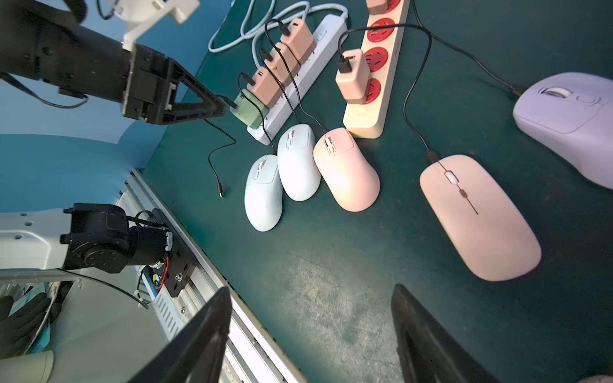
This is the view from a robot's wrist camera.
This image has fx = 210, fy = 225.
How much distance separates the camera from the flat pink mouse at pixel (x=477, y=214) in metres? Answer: ~0.195 m
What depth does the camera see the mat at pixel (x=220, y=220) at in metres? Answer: ~0.384 m
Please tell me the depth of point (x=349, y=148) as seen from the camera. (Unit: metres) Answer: ~0.263 m
